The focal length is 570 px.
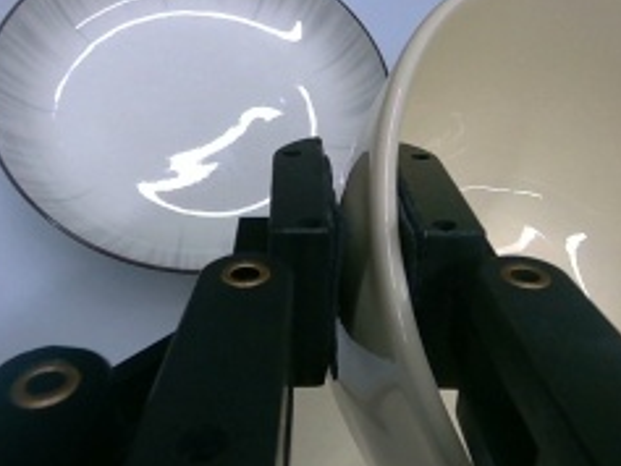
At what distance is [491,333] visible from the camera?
64 mm

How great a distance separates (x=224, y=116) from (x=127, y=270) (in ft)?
0.29

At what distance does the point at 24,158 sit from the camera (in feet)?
0.77

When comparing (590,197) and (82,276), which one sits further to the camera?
(82,276)

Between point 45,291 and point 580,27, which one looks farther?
point 45,291

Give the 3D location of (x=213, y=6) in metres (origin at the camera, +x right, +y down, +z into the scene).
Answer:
(-0.051, -0.120, 0.297)

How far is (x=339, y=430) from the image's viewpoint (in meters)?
0.23

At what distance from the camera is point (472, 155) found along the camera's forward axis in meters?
0.14

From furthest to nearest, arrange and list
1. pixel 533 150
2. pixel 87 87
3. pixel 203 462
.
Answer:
1. pixel 87 87
2. pixel 533 150
3. pixel 203 462

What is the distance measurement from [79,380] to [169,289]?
19.3cm

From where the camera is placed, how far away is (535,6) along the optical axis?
109mm

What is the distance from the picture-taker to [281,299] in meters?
0.07

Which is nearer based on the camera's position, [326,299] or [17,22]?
[326,299]

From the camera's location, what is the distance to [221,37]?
11.70 inches

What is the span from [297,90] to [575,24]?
0.19 meters

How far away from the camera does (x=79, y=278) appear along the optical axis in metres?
0.24

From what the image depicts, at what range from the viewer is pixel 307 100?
0.29 metres

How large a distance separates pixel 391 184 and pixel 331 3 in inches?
9.28

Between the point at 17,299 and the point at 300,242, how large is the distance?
19.8cm

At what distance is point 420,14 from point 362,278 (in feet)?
0.98

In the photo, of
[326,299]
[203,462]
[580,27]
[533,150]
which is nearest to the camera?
[203,462]

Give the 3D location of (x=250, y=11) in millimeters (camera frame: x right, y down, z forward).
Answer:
(-32, -118, 299)

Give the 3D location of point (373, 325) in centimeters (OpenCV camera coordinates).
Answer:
(0.9, 1.3, 8.0)
